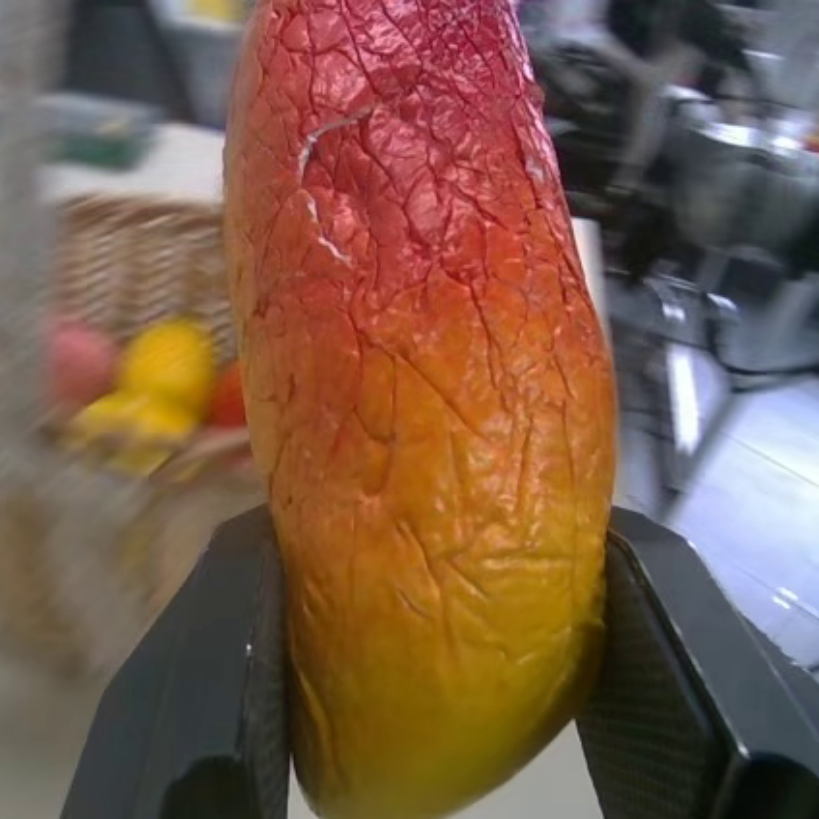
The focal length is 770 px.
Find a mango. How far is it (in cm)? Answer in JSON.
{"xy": [420, 408], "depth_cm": 6.9}
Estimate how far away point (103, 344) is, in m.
0.329
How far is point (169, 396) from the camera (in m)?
0.320
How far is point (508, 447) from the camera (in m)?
0.069
